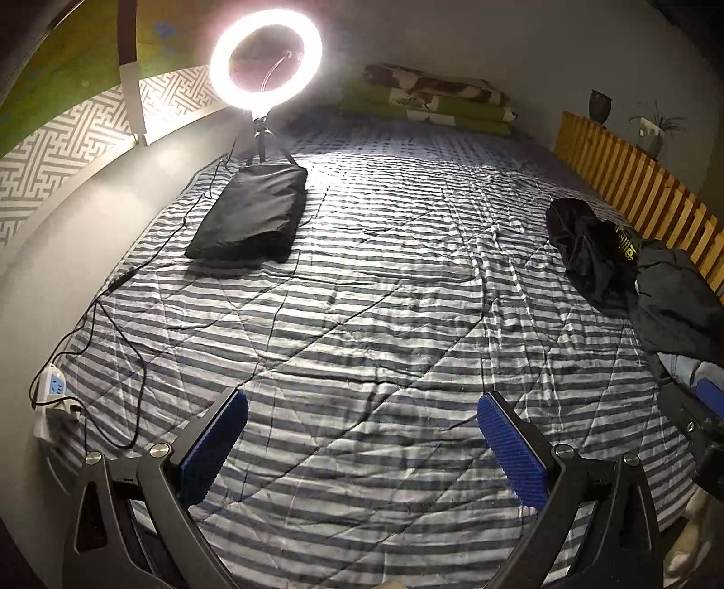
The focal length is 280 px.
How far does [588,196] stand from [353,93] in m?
1.263

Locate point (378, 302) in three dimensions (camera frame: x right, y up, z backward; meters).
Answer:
(0.020, 0.008, -0.380)

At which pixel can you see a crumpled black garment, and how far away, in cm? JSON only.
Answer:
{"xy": [584, 245], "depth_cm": 47.1}

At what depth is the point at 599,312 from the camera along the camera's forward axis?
363mm

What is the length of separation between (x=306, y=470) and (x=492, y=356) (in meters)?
0.258

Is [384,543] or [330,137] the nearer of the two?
[384,543]

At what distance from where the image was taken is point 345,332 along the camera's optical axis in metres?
0.353

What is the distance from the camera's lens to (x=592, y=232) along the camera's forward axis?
0.481m

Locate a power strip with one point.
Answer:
(52, 399)

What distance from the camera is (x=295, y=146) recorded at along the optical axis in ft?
2.808

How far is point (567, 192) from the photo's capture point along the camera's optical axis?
2.306 feet

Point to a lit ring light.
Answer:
[266, 59]

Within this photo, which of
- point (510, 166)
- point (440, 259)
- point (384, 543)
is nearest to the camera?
point (384, 543)

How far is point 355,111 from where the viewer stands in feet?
4.135

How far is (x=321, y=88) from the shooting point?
1.199 metres

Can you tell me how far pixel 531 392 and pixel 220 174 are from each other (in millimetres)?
917

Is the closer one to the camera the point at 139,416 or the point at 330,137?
the point at 139,416

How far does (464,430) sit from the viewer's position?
0.874ft

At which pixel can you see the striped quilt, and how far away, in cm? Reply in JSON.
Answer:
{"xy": [385, 295], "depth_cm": 39.5}

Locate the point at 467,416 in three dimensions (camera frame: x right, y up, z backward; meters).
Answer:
(0.116, -0.120, -0.279)

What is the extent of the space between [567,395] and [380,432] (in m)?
0.251
